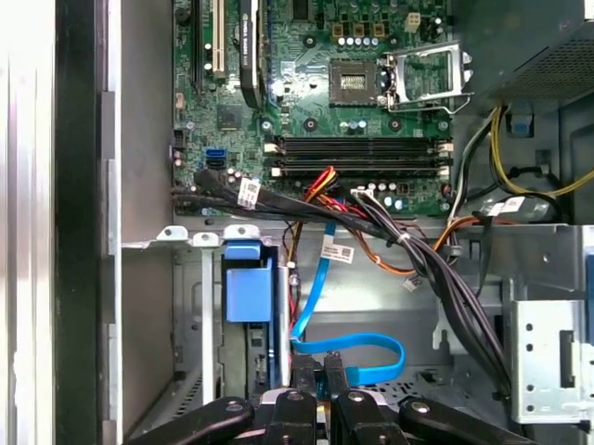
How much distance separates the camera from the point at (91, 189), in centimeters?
16.4
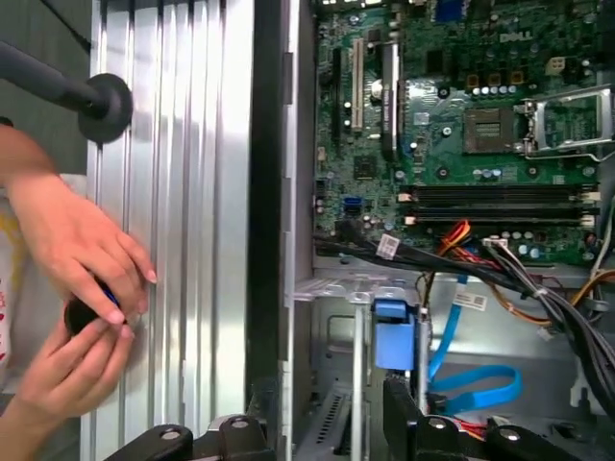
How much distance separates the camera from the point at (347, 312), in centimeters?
37.9
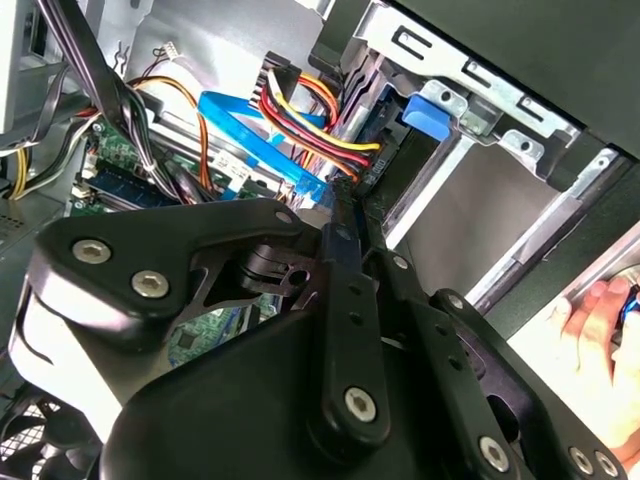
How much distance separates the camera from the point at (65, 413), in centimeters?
33.0
